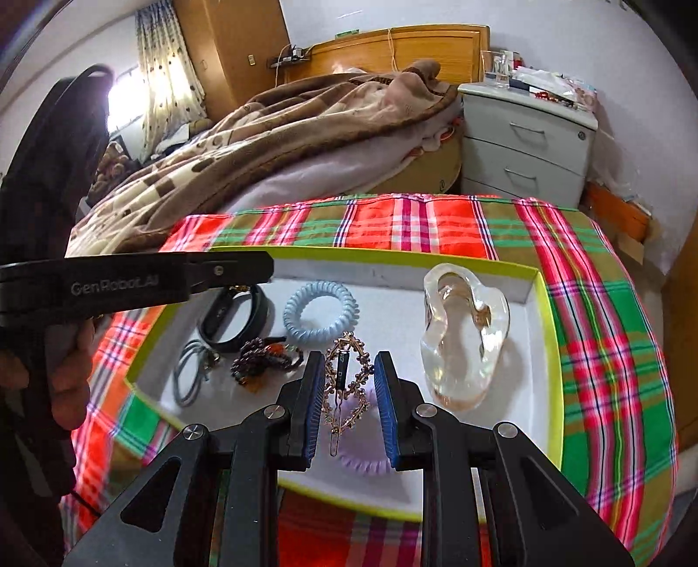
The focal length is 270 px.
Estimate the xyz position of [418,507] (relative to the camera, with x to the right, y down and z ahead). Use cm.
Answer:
(3.6, 10.9, 10.1)

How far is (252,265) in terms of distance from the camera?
138 millimetres

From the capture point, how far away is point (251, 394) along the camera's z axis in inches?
6.30

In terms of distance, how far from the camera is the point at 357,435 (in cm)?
13.3

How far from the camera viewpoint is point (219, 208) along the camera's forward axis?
43.5 cm

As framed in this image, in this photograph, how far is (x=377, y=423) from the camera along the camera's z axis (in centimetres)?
13.6

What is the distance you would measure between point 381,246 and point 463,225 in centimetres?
8.3

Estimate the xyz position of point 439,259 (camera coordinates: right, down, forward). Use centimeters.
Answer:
(6.2, -2.3, 17.1)

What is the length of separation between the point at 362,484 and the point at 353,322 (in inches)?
4.19

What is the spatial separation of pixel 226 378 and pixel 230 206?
36.5 cm

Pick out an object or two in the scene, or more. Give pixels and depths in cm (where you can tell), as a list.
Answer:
- purple coil tie (364, 465)
- gold hairpin (347, 384)
- plaid cloth (611, 349)
- tray (543, 305): 13.4 cm

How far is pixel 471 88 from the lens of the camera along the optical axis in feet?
1.68

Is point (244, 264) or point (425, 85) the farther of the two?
point (425, 85)

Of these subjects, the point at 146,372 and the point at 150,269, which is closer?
the point at 150,269

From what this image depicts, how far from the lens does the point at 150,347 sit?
0.565 ft

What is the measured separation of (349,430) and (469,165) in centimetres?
82.3

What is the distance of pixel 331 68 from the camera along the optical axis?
1174 millimetres

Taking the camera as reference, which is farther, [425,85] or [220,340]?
[425,85]
